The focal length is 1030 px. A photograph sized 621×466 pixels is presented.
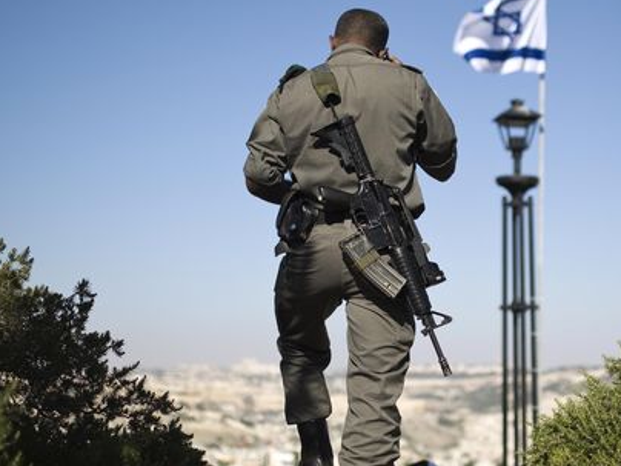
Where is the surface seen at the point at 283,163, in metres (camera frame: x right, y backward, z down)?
(-0.13, -4.97, -0.33)

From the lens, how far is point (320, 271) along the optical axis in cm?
468

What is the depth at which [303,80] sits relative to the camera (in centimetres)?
491

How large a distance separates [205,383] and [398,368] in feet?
256

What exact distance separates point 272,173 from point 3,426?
191 cm

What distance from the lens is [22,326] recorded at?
5.43 m

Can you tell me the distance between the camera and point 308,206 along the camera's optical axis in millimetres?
4778

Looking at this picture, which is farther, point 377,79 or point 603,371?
point 603,371

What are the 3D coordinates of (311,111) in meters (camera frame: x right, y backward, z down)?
(0.01, -4.83, -0.57)

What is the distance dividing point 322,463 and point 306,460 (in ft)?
0.26

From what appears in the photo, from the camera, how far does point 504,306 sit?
36.2 feet

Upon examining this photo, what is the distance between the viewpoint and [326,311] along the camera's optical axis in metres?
4.85

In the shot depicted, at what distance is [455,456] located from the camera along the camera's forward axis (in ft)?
148

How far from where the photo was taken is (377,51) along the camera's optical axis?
5077mm

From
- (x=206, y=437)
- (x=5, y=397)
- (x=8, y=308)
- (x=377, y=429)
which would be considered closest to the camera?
(x=5, y=397)

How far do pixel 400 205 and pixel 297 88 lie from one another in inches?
29.4

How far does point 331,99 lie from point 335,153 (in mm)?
249

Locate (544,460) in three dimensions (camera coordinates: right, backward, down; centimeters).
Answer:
(125, -542, 122)

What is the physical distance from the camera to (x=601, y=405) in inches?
215

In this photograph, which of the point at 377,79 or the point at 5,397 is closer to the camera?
the point at 5,397

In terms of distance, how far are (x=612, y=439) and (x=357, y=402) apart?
1.46 m

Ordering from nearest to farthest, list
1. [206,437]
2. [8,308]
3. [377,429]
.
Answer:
[377,429], [8,308], [206,437]
